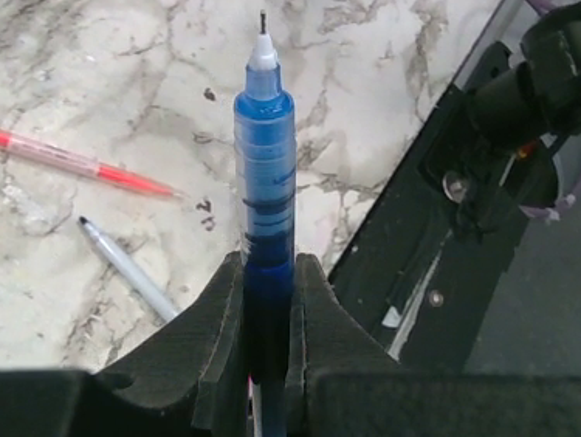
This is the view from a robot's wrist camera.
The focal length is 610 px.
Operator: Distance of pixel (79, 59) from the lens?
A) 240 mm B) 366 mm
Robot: B
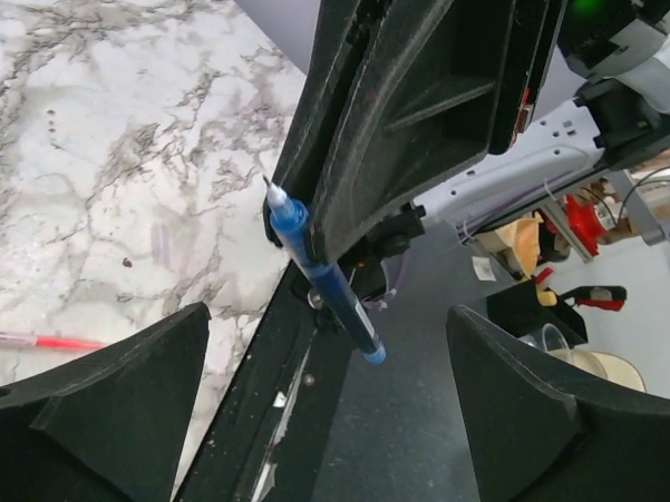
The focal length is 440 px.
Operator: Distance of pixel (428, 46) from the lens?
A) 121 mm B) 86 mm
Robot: A
